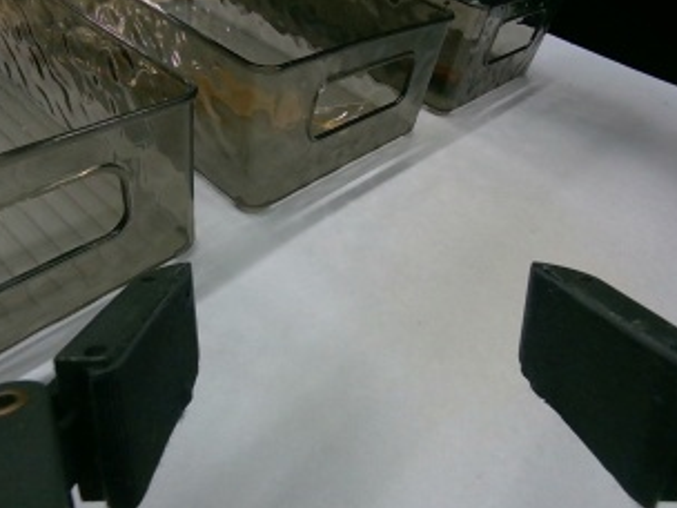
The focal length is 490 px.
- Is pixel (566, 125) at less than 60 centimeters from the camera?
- yep
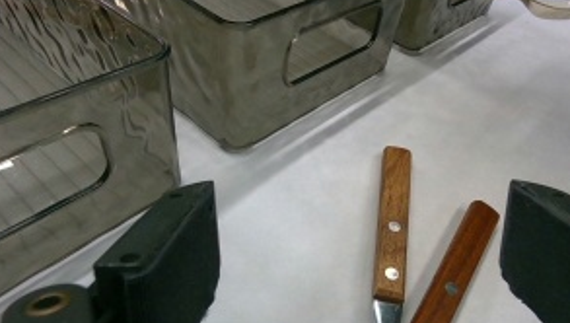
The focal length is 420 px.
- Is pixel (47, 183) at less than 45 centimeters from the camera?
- yep
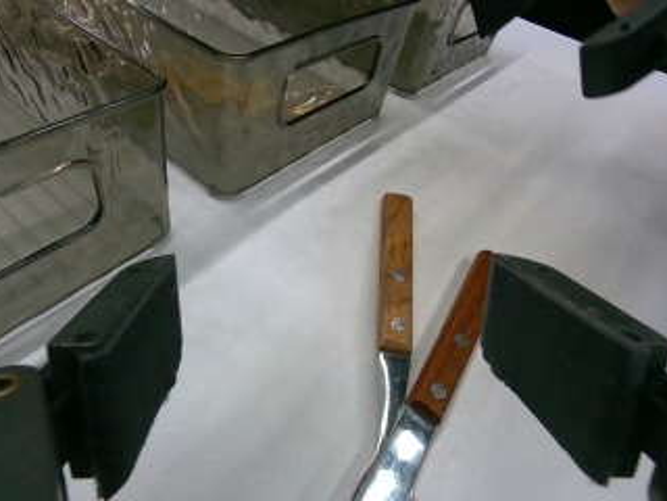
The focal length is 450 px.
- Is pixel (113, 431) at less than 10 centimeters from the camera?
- yep
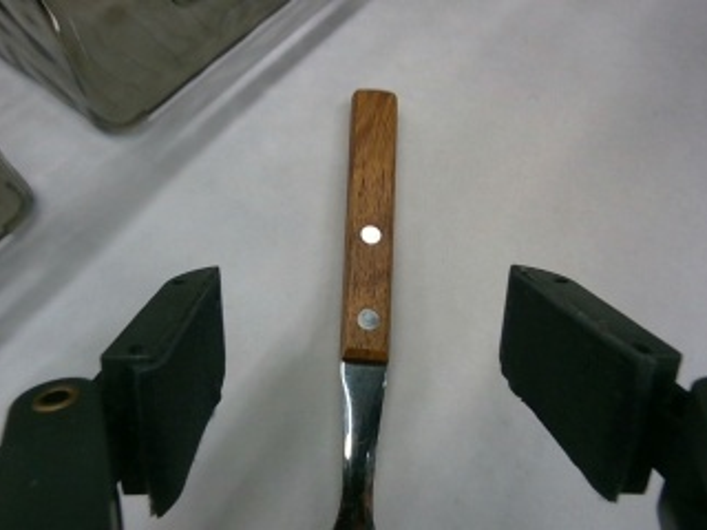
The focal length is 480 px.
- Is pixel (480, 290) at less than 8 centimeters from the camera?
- nope
